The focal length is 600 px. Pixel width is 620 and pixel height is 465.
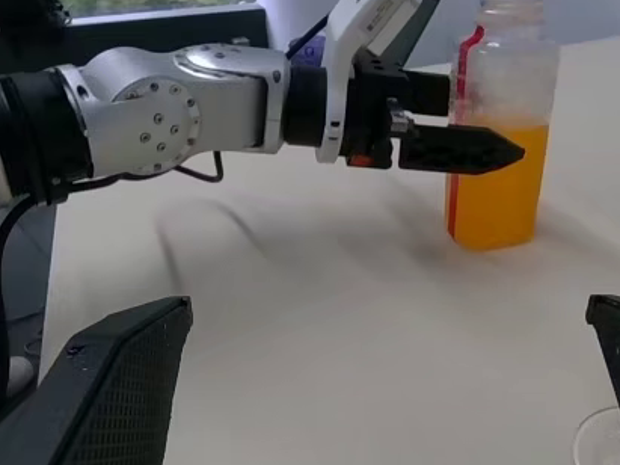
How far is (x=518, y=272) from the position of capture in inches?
14.56

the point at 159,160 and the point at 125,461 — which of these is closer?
the point at 125,461

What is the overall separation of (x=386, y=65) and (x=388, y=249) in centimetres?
12.0

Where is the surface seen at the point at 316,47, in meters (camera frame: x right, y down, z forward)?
(0.004, -0.113, 0.370)

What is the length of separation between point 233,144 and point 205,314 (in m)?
0.105

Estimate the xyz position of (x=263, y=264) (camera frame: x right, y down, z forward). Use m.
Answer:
(-0.032, 0.022, 0.402)

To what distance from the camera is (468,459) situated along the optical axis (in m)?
0.254

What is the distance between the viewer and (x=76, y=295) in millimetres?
389

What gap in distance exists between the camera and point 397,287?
0.367 meters

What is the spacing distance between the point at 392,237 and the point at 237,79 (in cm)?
15.4

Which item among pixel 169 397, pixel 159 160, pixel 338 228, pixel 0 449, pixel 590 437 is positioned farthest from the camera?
pixel 338 228

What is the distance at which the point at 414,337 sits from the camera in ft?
1.073

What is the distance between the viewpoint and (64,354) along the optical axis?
0.248 feet

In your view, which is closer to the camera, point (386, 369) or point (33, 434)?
point (33, 434)

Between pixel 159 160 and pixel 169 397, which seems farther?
pixel 159 160

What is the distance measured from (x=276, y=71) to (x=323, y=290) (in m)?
0.134

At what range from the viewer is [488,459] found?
0.830ft

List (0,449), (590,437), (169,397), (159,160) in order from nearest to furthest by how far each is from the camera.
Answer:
(0,449), (169,397), (590,437), (159,160)

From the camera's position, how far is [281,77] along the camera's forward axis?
0.351 m

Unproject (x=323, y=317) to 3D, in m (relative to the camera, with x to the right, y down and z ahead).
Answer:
(0.008, 0.050, 0.347)

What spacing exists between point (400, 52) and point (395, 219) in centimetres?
12.0

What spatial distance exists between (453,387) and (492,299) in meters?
0.077

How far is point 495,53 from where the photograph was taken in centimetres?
34.3
